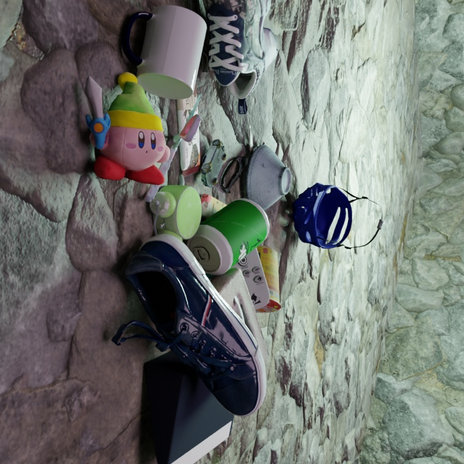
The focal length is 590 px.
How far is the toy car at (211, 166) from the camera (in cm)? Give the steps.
Edges: (220, 140), (204, 185)
Physical span ~ 7.9 cm
Span in pixels = sqrt((220 - 204)**2 + (185 - 140)**2) = 48 px
Distance from the camera = focal length * physical span / span in pixels = 590 * 7.9 / 48 = 97.1 cm
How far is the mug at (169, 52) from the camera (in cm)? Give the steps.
Edges: (165, 5), (165, 98)
Physical span ~ 12.4 cm
Span in pixels = 98 - 5 = 93 px
Distance from the camera = focal length * physical span / span in pixels = 590 * 12.4 / 93 = 78.7 cm
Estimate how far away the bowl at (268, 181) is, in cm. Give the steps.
Edges: (265, 144), (265, 210)
Physical span ~ 12.9 cm
Span in pixels = 210 - 144 = 66 px
Distance from the camera = focal length * physical span / span in pixels = 590 * 12.9 / 66 = 115.3 cm
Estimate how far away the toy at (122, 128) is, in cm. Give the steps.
Edges: (126, 72), (141, 183)
Physical span ~ 14.0 cm
Span in pixels = sqrt((141 - 126)**2 + (183 - 72)**2) = 112 px
Distance from the camera = focal length * physical span / span in pixels = 590 * 14.0 / 112 = 73.8 cm
